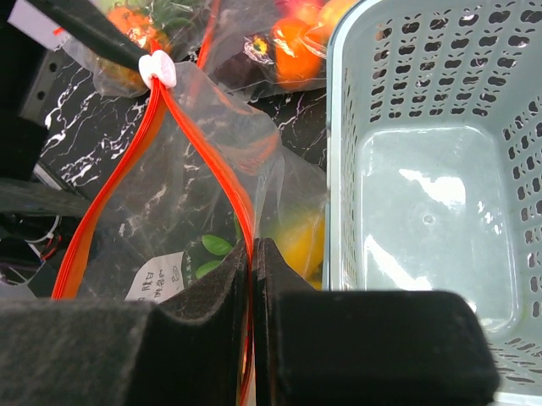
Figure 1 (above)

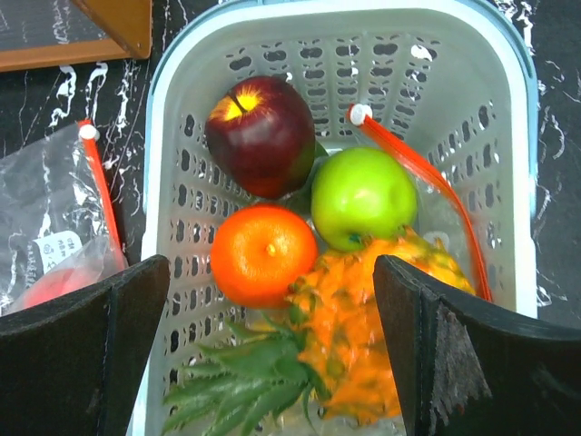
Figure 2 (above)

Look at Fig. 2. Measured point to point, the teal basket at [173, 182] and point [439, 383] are 0.177 m apart.
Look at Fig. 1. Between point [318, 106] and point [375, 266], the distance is 0.219 m.
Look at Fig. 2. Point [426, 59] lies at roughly 0.200 m from the camera.
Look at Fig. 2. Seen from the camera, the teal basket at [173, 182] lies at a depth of 0.214 m.
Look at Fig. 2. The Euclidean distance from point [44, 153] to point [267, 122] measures 0.328 m.
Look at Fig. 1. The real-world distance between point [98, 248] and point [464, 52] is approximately 0.465 m.
